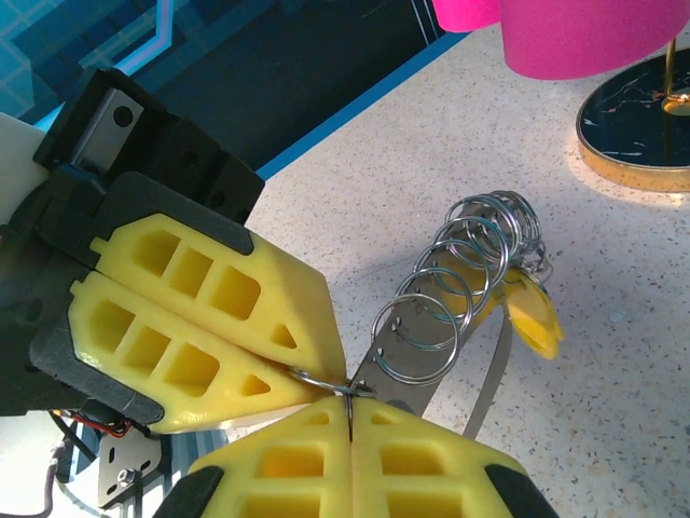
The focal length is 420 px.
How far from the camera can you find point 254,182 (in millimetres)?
163

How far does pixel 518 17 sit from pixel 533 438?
0.222 m

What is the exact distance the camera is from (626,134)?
12.82 inches

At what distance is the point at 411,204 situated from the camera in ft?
1.394

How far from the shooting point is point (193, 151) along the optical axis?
14.2 cm

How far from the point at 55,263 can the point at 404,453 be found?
0.095m

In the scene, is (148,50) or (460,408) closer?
(460,408)

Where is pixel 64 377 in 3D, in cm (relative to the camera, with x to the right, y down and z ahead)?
(-6.5, 2.6, 9.6)

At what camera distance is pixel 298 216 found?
1.673ft

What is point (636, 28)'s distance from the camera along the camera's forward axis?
0.588ft

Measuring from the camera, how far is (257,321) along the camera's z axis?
0.313ft

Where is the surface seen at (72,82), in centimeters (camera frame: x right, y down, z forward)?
(-34.6, -22.8, 52.7)

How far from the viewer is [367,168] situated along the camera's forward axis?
50.7 cm

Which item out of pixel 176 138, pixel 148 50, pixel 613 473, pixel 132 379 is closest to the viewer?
pixel 132 379

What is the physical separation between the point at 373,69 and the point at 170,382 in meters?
0.665

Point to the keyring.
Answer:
(453,357)

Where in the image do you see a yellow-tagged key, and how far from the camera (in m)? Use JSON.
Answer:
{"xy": [536, 313], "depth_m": 0.151}

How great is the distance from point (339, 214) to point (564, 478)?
12.90 inches
